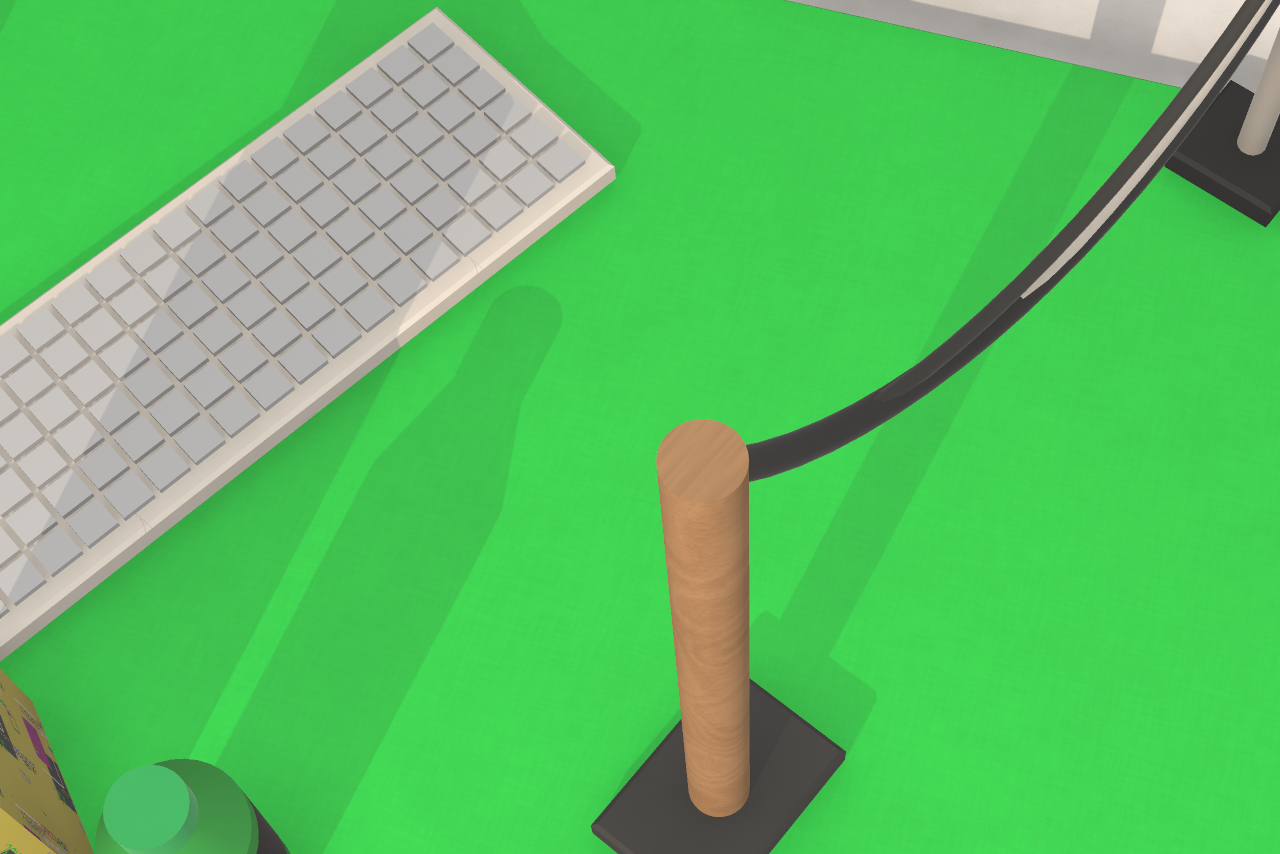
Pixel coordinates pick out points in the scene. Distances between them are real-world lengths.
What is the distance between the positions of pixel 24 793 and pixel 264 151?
1.108 feet

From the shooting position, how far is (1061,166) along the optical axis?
927 mm

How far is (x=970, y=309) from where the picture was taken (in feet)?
2.94

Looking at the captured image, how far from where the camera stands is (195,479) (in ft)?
2.82

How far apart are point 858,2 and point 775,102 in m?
0.09

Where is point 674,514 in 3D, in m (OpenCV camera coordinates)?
(0.009, 0.023, 0.530)

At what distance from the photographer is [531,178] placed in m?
0.92

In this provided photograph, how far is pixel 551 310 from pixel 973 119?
8.69 inches

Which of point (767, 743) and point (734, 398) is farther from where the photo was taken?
point (734, 398)

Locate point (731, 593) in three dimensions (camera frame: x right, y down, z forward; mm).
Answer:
(27, 48, 578)

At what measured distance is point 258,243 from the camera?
0.91 meters

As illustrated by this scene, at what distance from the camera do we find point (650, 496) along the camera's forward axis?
861 millimetres

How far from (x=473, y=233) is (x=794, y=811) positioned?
302 mm

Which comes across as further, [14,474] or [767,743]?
[14,474]

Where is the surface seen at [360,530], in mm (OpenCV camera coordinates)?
(-121, 45, 861)

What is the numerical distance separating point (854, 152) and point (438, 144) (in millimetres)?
195

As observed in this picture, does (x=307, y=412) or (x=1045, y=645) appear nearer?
(x=1045, y=645)

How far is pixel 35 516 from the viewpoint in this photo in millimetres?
853

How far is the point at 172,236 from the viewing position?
91.3cm

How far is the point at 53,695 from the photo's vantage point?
2.736ft

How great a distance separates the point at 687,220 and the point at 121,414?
0.884ft
